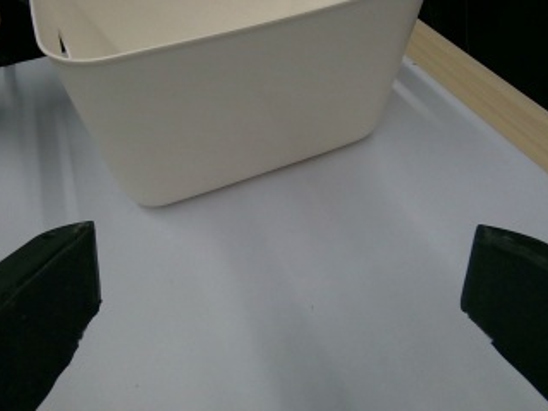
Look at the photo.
whether the point at <62, 346> is farther from the viewer than the point at <278, 124>
Answer: nope
Does the point at <266, 394> lie farther from the camera than the point at <333, 151>?
Answer: nope
Say the depth of the point at <211, 363>. [inches] No need to be exact.
Answer: From the viewpoint of this photo, the point at <211, 363> is 9 inches away.
From the camera's point of view, is the point at <129, 41> or the point at <206, 338> farther away?
Answer: When the point at <206, 338> and the point at <129, 41> are compared by camera distance, the farther is the point at <129, 41>.
